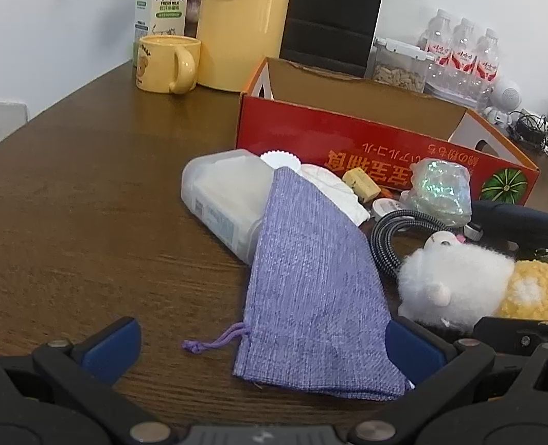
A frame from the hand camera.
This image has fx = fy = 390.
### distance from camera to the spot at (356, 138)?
34.5 cm

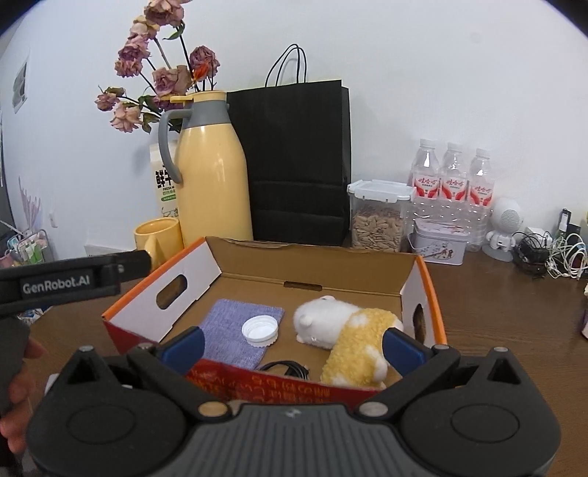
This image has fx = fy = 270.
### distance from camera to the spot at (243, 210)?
48.1 cm

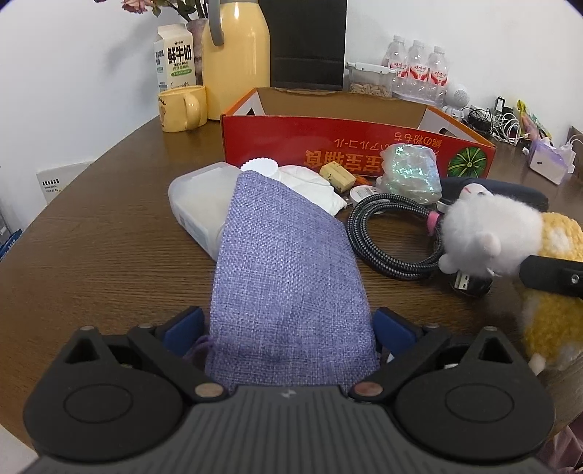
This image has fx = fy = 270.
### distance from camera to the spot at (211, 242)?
17.0 cm

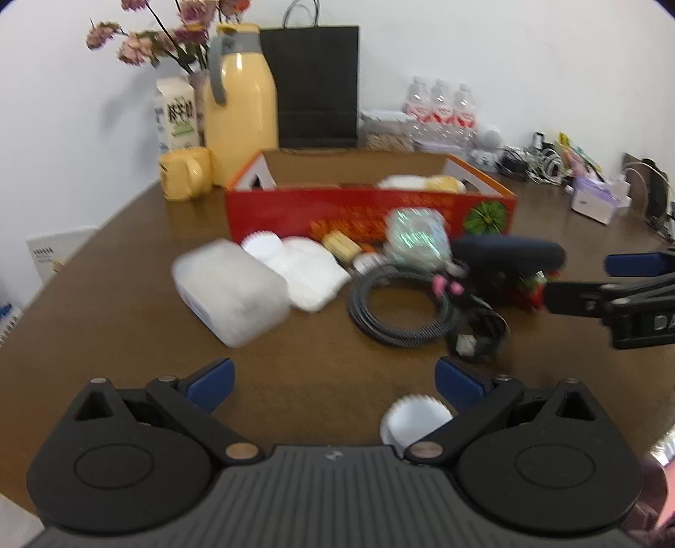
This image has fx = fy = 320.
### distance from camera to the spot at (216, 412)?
17.3 cm

